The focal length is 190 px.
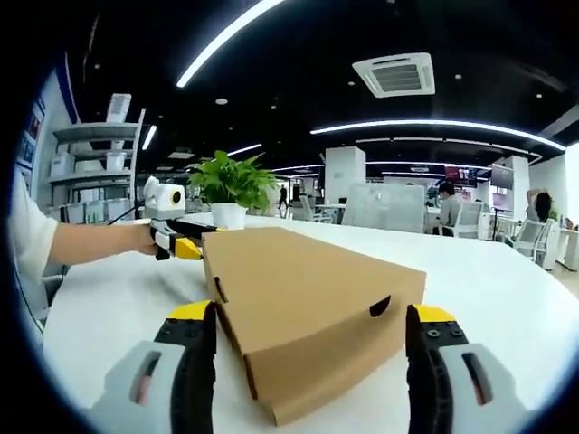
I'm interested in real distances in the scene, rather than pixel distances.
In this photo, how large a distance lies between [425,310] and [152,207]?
0.380 metres

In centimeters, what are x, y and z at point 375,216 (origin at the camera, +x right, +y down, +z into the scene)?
(37.9, -2.0, 97.1)

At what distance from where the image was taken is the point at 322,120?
3.572 meters

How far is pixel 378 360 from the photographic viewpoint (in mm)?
119

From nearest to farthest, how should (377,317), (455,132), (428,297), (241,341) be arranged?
(241,341) < (377,317) < (428,297) < (455,132)

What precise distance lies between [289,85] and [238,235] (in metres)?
2.892

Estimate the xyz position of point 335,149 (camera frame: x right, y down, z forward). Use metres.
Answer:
(0.848, -1.984, 5.047)

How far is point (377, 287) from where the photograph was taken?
4.80 inches

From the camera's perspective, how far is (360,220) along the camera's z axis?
3.325 feet

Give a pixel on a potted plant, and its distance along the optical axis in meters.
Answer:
(231,185), 0.656 meters

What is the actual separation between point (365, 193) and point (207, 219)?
987mm

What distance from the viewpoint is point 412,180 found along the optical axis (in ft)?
16.247

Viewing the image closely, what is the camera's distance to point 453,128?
295.5 centimetres

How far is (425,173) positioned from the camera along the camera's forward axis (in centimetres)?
475.8

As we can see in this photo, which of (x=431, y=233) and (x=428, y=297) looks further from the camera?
(x=431, y=233)

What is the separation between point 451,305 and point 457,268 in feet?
0.676

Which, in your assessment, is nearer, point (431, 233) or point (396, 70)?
point (396, 70)

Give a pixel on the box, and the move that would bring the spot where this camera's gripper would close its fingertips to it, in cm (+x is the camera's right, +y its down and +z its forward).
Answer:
(308, 294), offset (-0.9, -0.9, -1.3)

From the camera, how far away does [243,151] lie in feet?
16.427
